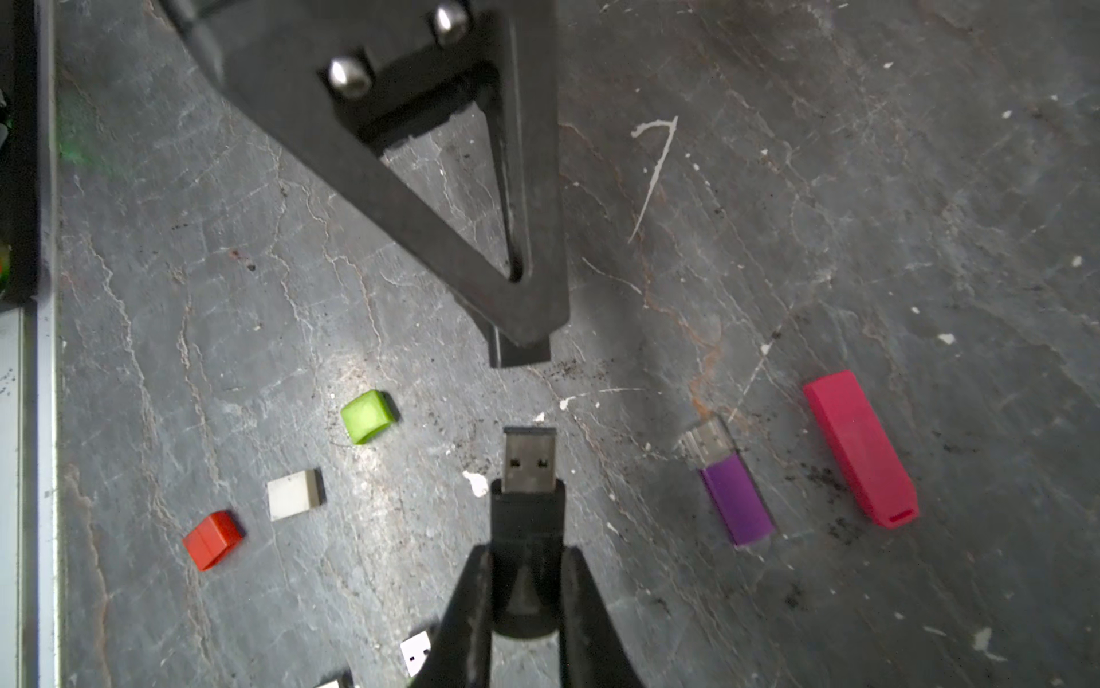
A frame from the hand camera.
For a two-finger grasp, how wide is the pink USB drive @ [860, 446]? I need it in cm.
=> ~2.2 cm
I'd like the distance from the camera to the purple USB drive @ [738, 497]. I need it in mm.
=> ~158 mm
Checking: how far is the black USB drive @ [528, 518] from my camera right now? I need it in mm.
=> ~90 mm
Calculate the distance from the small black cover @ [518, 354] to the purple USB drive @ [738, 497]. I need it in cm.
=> ~11.7 cm
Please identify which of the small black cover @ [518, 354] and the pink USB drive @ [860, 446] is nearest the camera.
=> The small black cover
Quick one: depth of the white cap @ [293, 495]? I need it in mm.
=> ~170 mm
